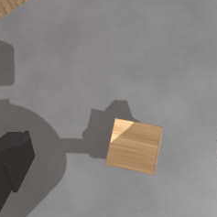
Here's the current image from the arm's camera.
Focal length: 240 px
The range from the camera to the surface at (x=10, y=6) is 105.8 cm.
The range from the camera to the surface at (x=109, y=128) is 20.7 cm.
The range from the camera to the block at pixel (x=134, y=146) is 15.5 cm.
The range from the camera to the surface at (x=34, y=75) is 23.6 cm.
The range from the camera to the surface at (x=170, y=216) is 17.9 cm.
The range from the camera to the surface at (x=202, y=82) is 20.0 cm.
